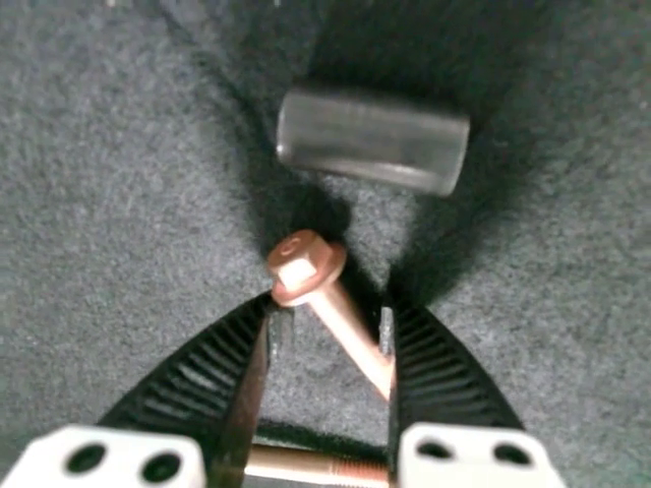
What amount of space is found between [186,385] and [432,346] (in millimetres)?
51

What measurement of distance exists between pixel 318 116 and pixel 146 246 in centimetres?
6.2

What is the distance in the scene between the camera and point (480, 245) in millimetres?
106

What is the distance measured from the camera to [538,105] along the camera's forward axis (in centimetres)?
8.9

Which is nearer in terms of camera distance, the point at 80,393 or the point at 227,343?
the point at 227,343

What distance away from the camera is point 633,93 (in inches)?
3.33

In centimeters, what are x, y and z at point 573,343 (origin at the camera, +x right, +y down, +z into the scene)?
(6.1, 2.5, 11.1)

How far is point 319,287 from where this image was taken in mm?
105

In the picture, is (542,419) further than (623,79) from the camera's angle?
Yes

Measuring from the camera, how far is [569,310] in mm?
108

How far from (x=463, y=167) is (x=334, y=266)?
36 millimetres

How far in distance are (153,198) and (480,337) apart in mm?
89

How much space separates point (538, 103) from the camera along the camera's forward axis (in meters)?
0.089

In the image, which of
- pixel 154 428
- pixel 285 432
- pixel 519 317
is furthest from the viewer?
pixel 285 432

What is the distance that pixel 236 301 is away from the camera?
0.131 meters

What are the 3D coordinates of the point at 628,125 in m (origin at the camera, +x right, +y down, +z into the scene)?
(0.059, -0.021, 0.087)

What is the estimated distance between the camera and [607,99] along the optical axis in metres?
0.086
